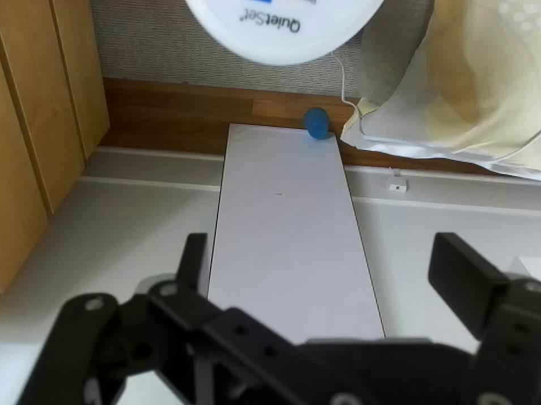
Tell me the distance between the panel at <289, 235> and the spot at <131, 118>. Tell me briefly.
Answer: Straight line: 650 millimeters.
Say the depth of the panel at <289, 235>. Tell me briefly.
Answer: Roughly 959 millimeters.
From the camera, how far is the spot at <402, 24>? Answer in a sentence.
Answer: The spot at <402, 24> sits about 765 millimeters away.
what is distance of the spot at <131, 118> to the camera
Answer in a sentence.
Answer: It's roughly 1247 millimeters from the lens.
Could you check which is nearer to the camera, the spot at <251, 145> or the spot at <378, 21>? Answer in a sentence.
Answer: It's the spot at <378, 21>.
